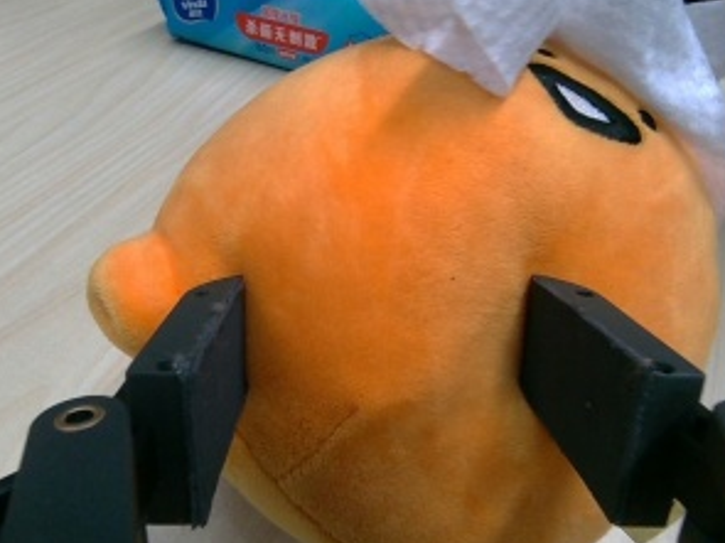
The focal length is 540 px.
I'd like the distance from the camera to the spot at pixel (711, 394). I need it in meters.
I'd say 0.177 m.
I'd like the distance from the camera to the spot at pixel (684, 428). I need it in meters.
I'd say 0.069 m.
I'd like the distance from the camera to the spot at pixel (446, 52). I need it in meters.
I'd say 0.099 m.
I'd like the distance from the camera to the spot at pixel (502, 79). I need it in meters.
I'd say 0.105 m.
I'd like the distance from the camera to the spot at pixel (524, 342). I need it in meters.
I'd say 0.094 m.
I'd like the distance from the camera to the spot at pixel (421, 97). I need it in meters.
I'd say 0.097 m.
